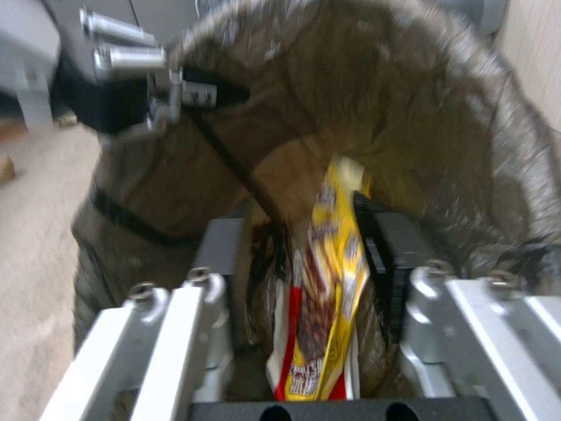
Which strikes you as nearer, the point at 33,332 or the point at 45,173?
the point at 33,332

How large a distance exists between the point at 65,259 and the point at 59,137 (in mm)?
807

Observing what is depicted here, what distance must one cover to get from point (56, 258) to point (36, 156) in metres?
0.720

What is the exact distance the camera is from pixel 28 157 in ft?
4.173

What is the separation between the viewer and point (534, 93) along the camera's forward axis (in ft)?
2.853

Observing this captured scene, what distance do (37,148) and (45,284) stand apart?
0.865m

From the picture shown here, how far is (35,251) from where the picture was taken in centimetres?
81.1

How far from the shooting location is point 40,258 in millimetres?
792

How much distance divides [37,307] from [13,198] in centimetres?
61.2

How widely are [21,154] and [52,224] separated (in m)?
0.671

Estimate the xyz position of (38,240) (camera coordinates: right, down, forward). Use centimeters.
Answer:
(-72.7, 6.3, 84.3)

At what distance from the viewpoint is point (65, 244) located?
0.815m

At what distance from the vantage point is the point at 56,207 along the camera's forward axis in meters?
0.960

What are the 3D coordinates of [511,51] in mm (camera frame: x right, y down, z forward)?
(713, -375, 883)

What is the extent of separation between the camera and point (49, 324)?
2.114 ft

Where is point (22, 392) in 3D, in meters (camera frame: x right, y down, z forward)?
(-0.501, 0.261, 0.548)

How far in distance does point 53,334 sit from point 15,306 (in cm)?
15.9

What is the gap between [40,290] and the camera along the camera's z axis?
71.5 centimetres

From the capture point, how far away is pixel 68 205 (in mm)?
950
